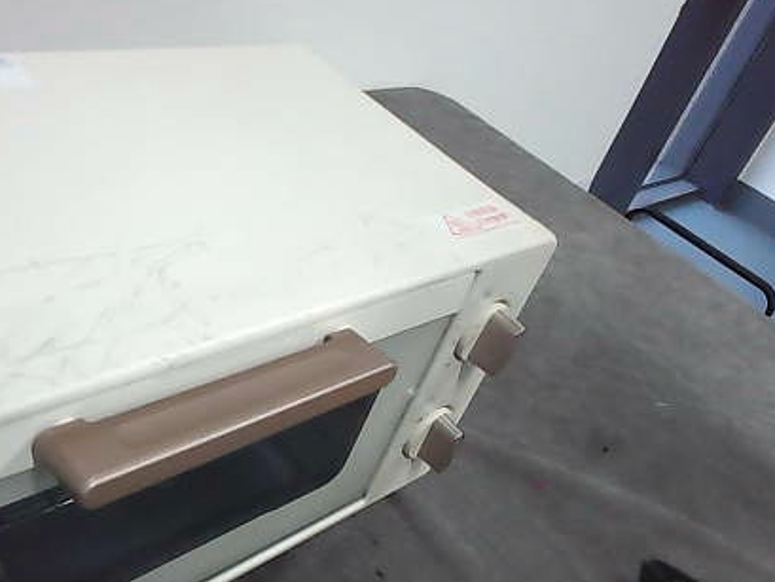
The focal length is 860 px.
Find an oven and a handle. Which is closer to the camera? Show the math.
Oven: at (88, 234), depth ≈ 30.7 cm
Handle: at (215, 414), depth ≈ 27.7 cm
Depths: 27.7 < 30.7
Closer: handle
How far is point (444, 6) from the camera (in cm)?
110.5
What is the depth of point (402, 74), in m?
1.143
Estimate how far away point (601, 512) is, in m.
0.604
